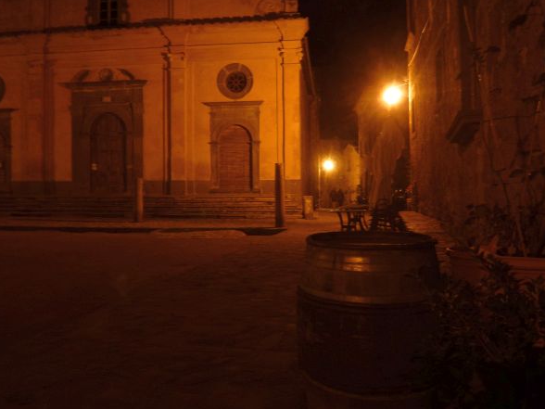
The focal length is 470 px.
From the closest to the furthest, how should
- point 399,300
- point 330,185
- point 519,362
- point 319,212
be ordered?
point 519,362 → point 399,300 → point 319,212 → point 330,185

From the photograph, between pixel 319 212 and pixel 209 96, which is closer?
pixel 209 96

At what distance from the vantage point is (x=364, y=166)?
1056 inches

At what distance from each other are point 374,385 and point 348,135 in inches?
1279

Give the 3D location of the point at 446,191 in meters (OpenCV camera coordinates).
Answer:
(2.78, -0.21, 7.70)

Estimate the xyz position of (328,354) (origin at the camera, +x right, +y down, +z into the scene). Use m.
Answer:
(0.25, 0.68, 2.16)

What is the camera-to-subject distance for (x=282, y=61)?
1795 cm

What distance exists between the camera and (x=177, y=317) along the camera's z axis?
423cm

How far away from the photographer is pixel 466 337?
69.3 inches

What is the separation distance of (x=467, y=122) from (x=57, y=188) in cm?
1741

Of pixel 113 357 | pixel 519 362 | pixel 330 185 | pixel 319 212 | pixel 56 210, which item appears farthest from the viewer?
pixel 330 185

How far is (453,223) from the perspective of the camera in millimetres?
7042

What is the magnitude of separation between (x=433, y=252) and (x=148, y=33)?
18.4 m

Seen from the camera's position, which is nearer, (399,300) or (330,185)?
(399,300)

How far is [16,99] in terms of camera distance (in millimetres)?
19155

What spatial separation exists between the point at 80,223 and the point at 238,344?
12.2 m

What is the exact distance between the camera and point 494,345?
68.1 inches

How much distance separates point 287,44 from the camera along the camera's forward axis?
17.9 m

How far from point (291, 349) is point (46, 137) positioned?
18.4 metres

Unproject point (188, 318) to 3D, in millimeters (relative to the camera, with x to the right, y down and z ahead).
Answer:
(-746, 1011, 4202)

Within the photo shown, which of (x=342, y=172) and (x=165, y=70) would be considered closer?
(x=165, y=70)

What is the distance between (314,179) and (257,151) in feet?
43.2

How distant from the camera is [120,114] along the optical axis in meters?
18.7
